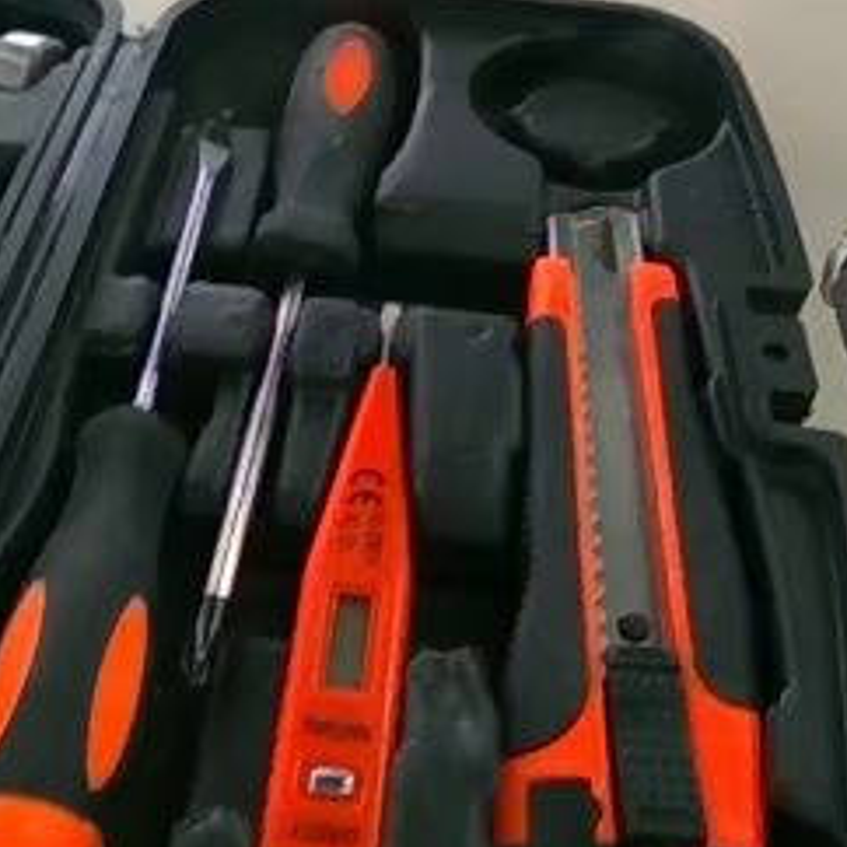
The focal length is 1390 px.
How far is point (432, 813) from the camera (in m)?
0.18
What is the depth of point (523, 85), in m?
0.33
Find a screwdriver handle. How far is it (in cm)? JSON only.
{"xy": [334, 127], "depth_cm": 30.6}
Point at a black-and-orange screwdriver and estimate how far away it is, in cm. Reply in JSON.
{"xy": [64, 698], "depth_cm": 19.8}
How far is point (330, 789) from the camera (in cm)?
19.0
